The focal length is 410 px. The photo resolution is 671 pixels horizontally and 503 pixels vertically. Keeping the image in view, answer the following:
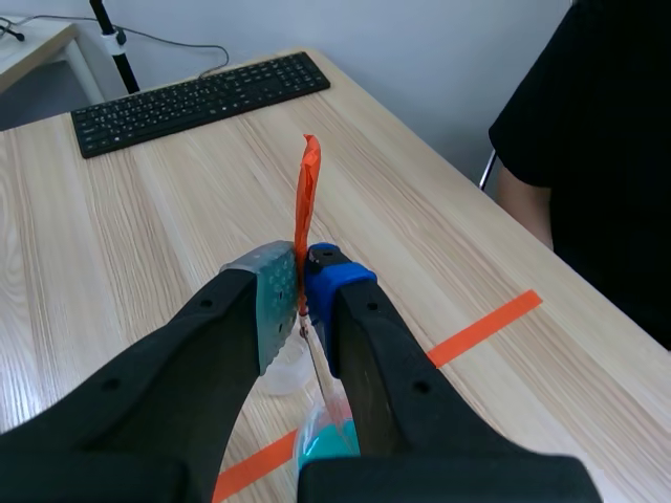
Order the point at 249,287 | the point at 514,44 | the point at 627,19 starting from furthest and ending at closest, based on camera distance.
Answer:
the point at 514,44
the point at 627,19
the point at 249,287

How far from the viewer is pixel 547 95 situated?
51.7 cm

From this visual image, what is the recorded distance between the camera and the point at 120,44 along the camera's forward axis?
71.1 centimetres

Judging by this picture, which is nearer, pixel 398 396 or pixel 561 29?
pixel 398 396

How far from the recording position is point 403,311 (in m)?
0.46

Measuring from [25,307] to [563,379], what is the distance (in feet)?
1.93

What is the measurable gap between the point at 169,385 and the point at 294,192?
51.9 cm

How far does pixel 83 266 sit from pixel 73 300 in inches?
1.88

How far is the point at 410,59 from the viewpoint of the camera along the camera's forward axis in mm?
804

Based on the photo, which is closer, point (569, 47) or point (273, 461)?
point (273, 461)

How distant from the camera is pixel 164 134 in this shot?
65.1 centimetres

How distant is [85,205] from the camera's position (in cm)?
56.0

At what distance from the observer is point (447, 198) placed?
56.5cm

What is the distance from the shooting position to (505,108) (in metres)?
0.61

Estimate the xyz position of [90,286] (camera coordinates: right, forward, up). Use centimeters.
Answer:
(-29.6, 47.9, -4.4)

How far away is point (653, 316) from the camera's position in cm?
54.0

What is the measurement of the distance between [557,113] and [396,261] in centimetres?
27.9

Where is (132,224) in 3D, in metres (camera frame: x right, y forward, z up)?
(-0.277, 0.539, 0.033)

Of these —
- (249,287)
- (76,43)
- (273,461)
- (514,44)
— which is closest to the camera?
(249,287)

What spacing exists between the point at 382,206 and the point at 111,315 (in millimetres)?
353

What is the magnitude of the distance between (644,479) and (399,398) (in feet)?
1.38

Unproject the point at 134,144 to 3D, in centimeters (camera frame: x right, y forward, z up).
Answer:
(-32.6, 64.1, 16.6)
